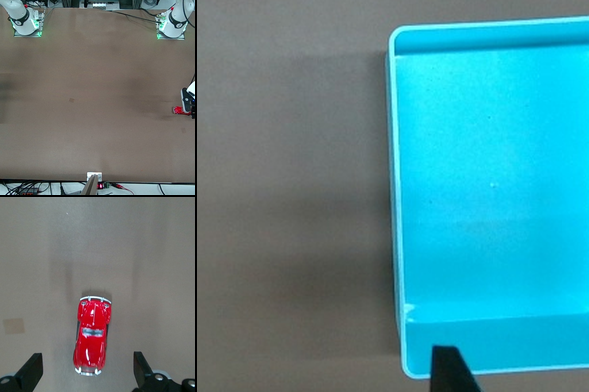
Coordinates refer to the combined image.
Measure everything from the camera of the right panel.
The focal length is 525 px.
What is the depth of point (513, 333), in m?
0.549
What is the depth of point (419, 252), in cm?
57.3
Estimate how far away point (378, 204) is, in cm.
56.9
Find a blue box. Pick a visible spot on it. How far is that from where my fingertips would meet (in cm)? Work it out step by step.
Where the fingertips would meet: pixel (282, 358), depth ≈ 16.4 cm
Blue box: pixel (528, 24), depth ≈ 45.6 cm
Ahead = object depth - fingertip depth = 45.6 - 16.4 = 29.2 cm
Right of the fingertips ≈ 19.7 cm
Down from the fingertips ≈ -18.5 cm
Straight-line distance = √(ahead² + right² + down²) = √(29.2² + 19.7² + (-18.5)²) = 39.8 cm
